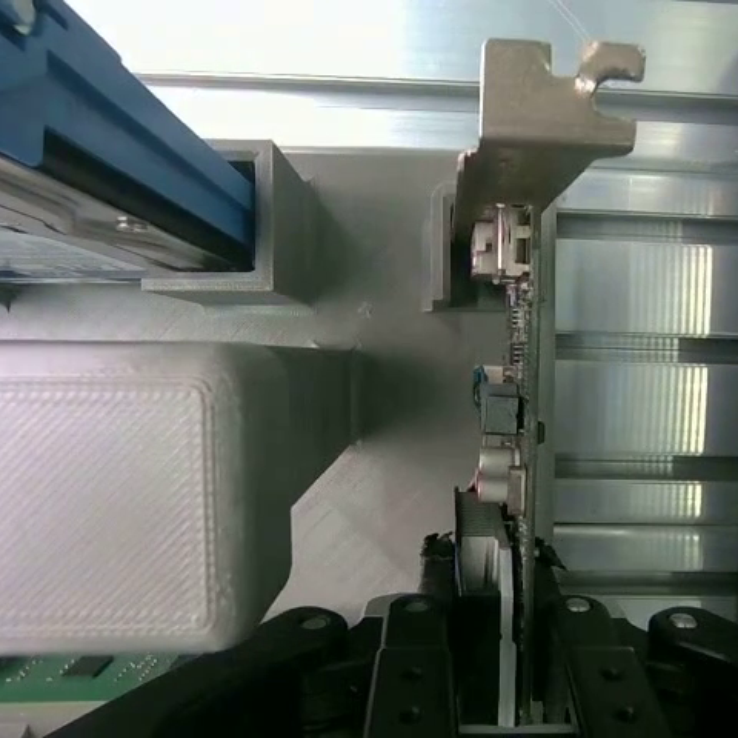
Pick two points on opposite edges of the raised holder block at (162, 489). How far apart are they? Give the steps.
Actual span ≈ 2.7 cm
Edge pixels: (162, 345), (162, 651)
Span in the image = 651 - 345 = 306 px
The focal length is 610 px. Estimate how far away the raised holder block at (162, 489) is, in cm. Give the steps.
Distance = focal length * actual span / span in the image = 610 * 2.7 / 306 = 5.4 cm
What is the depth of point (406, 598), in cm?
11.0
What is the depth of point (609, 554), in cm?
20.4
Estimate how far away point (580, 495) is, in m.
0.20
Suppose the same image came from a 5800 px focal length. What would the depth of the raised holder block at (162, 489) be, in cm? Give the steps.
Distance = focal length * actual span / span in the image = 5800 * 2.7 / 306 = 51.2 cm
